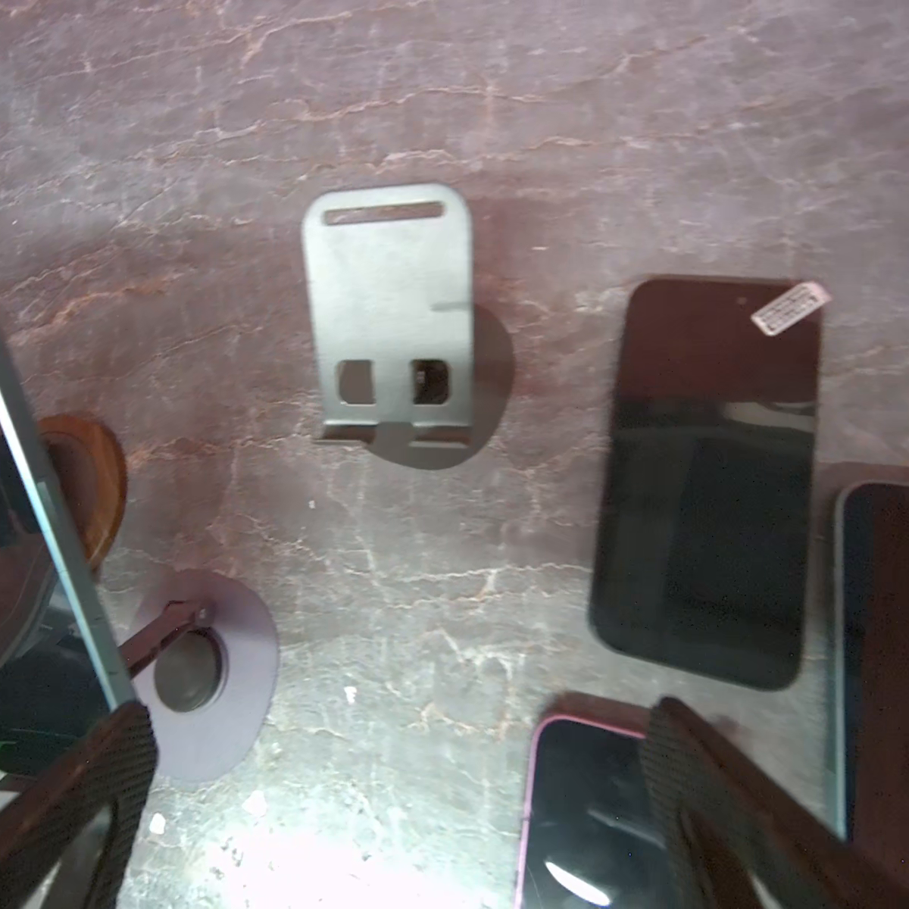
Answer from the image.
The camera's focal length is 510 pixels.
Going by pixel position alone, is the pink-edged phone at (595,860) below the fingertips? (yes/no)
Yes
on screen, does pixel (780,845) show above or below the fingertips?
Below
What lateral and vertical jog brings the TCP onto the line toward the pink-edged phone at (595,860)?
Right: 7 cm; down: 11 cm
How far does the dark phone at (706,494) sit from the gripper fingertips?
16 cm
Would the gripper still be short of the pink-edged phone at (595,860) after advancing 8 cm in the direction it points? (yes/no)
No
